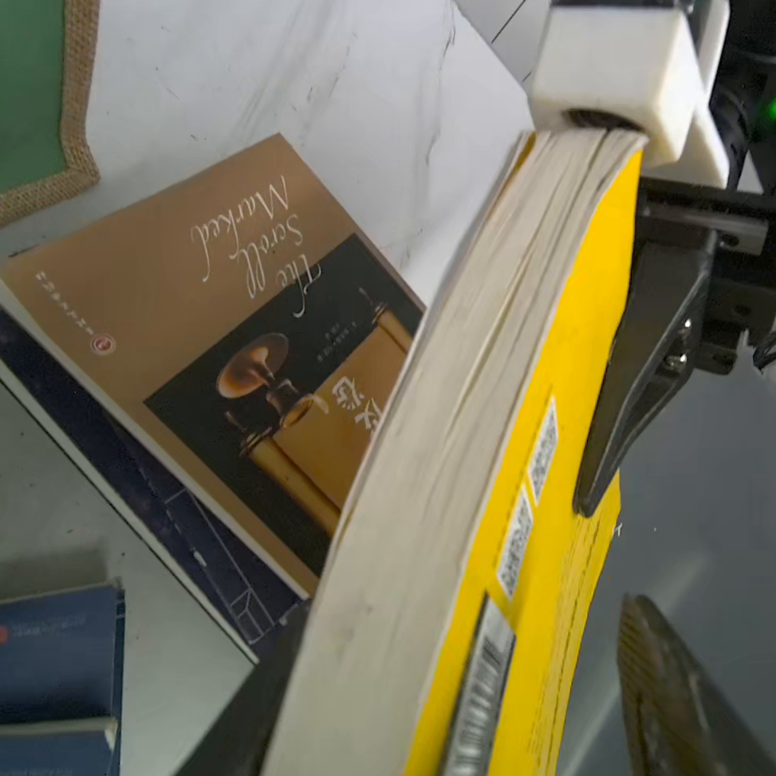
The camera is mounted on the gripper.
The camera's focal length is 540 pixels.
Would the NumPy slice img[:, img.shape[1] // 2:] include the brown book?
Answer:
No
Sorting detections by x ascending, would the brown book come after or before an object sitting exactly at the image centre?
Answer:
Before
